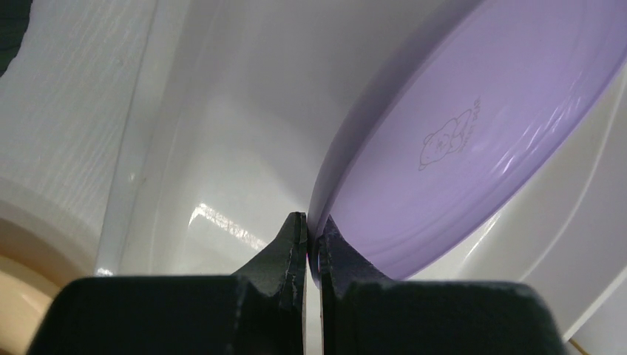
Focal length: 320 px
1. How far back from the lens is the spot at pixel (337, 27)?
6.8 in.
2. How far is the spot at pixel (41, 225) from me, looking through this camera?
7.3 in.
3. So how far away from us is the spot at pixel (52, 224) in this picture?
7.4 in.
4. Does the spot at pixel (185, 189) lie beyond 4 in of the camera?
Yes.
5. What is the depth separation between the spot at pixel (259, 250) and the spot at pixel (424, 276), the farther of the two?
1.8 in.
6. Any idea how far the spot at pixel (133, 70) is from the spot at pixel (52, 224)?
4.2 in.
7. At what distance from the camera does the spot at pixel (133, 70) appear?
6.5 in.
